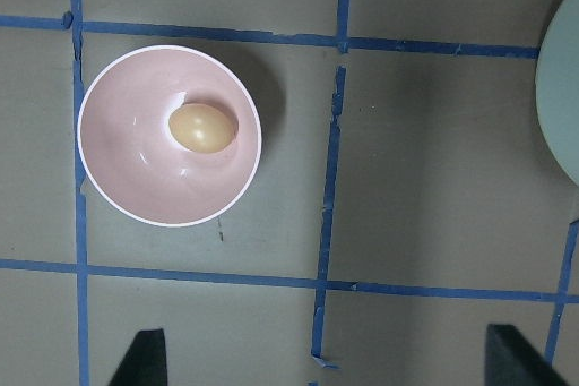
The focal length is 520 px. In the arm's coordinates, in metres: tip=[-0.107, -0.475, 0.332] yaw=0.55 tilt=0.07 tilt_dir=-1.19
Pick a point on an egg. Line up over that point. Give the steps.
Egg: at (201, 128)
Spot straight below the gripper: (300, 150)
Offset right in the image ≈ -0.087 m
Offset up in the image ≈ 0.027 m
Image right, in the arm's axes = (cos(yaw), sin(yaw)) = (cos(0.55), sin(0.55)) = (0.853, 0.523)
Image up, in the arm's axes = (-sin(yaw), cos(yaw)) = (-0.523, 0.853)
Move = offset right * image right + offset up * image up = -0.087 * (0.853, 0.523) + 0.027 * (-0.523, 0.853) = (-0.088, -0.022) m
Target = tip + move = (-0.107, -0.475) + (-0.088, -0.022) = (-0.195, -0.497) m
Distance to move = sqrt((-0.088)^2 + (-0.022)^2) = 0.091 m
Lined up before moving (within 0.02 m)? 0.091 >= 0.02, so no
